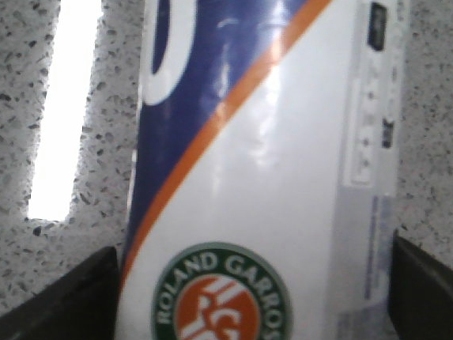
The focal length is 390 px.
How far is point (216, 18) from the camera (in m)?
0.07
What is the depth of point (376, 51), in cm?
7.6
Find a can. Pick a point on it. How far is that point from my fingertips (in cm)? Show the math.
Where the fingertips would meet: at (252, 270), depth ≈ 11.7 cm
Can: at (258, 244), depth ≈ 7.0 cm
Forward = object depth - fingertip depth = 7.0 - 11.7 = -4.7 cm
Right of the fingertips ≈ 0.1 cm
Down from the fingertips ≈ -1.7 cm
Straight-line distance = √(forward² + right² + down²) = √((-4.7)² + 0.1² + (-1.7)²) = 5.0 cm
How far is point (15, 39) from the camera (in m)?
0.12
